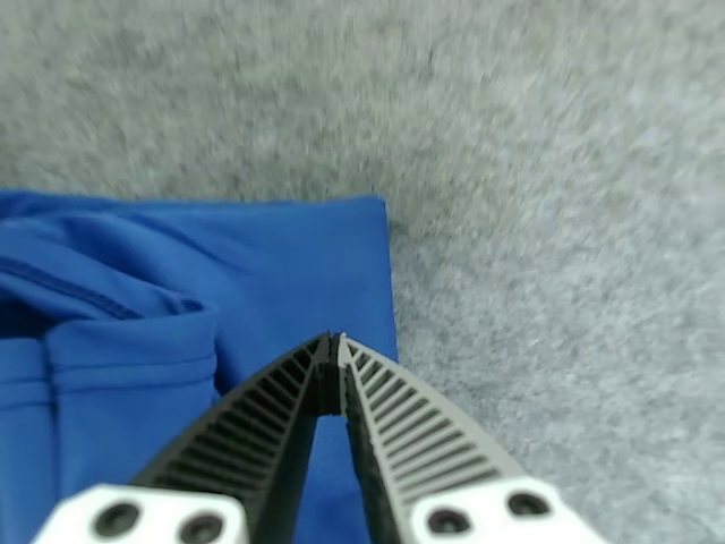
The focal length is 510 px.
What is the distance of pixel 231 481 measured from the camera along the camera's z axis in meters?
0.084

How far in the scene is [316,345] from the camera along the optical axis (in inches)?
5.21

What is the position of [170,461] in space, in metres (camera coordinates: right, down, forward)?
(-0.030, 0.032, 0.084)

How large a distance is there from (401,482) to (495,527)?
0.058ft

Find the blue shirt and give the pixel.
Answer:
[228, 273]

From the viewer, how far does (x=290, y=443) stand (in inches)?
3.85

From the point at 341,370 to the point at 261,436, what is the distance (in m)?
0.031

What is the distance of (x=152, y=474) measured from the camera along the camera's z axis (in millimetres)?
82

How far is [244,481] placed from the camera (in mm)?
84

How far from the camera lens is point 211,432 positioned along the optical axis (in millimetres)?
93

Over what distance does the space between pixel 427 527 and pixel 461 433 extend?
0.083 feet

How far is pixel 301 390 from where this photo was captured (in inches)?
4.31

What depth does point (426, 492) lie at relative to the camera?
0.081 metres

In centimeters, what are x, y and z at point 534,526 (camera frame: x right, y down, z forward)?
(2.4, 3.5, 7.0)
